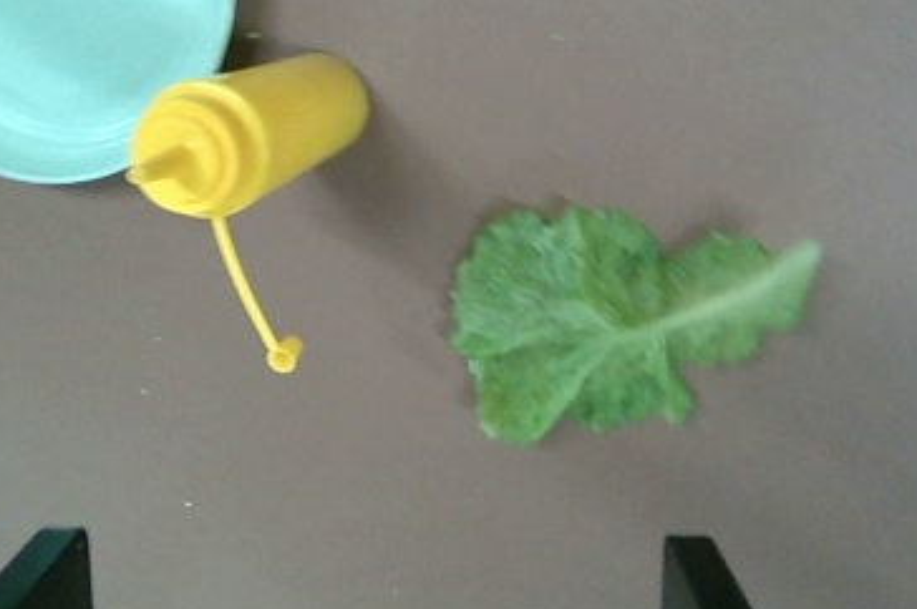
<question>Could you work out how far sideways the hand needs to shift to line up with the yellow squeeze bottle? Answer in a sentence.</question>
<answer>Taken left-right from the claw, the yellow squeeze bottle is located 5.9 cm left.</answer>
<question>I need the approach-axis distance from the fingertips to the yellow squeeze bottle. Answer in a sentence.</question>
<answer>The yellow squeeze bottle lies ahead of the gripper tips, along the gripper axis, by 15.9 cm.</answer>
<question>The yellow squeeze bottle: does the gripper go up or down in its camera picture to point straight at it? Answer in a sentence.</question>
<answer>In the camera picture, the vertical way to aim at the yellow squeeze bottle is up.</answer>
